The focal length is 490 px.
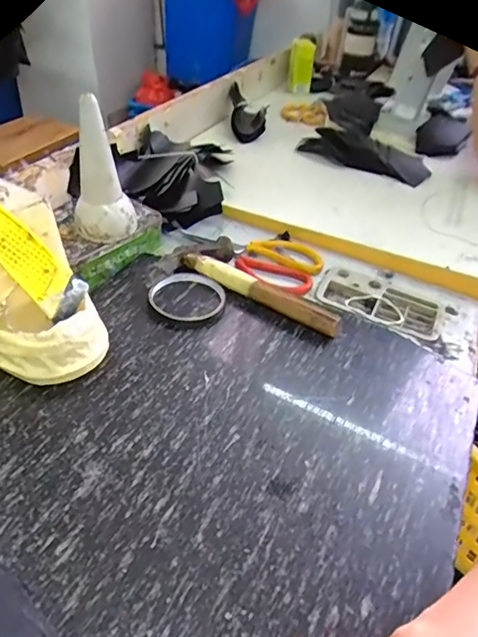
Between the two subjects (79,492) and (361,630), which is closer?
(361,630)

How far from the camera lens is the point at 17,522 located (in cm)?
32.7

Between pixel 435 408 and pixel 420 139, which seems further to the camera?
pixel 420 139

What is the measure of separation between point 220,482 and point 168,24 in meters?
2.535

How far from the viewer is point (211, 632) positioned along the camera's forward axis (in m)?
0.289

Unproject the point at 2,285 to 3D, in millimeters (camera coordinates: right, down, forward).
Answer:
(-204, -29, 418)

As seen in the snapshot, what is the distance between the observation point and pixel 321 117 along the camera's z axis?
111.6 cm

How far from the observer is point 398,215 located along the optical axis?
2.997 ft

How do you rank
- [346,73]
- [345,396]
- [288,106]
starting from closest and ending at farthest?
[345,396]
[288,106]
[346,73]

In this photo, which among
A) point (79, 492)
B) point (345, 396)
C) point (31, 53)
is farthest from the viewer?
point (31, 53)

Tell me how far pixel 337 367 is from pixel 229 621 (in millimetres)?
248

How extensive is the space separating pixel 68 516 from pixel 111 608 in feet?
0.225

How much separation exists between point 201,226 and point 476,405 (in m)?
0.445

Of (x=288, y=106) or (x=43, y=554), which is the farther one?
(x=288, y=106)

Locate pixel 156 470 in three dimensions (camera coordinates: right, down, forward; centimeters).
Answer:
(-6.2, 11.5, 36.7)

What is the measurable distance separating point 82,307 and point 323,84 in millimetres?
1218

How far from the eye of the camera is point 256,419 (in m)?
0.414

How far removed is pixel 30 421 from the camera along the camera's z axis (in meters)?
0.389

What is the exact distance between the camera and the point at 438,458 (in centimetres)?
40.6

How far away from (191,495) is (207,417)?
7.2 cm

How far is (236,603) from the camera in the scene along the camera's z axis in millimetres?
302

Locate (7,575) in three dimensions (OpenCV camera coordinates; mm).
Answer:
(-142, 157, 297)

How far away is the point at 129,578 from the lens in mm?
308
